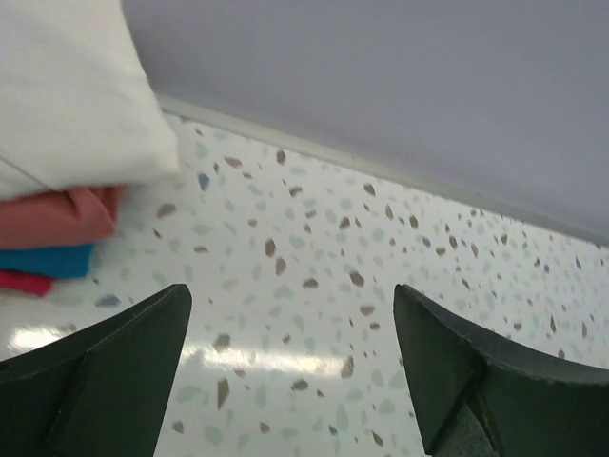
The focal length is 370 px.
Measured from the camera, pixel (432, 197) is 54.5 cm away.
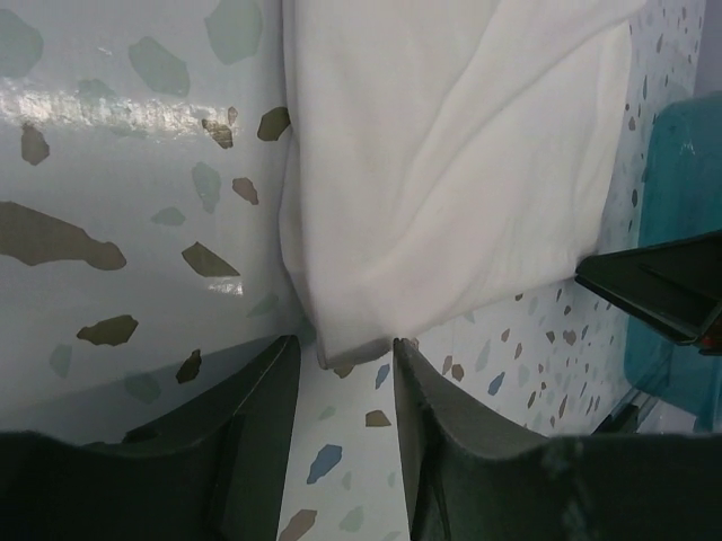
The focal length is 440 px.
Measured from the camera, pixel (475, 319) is 23.9 cm away.
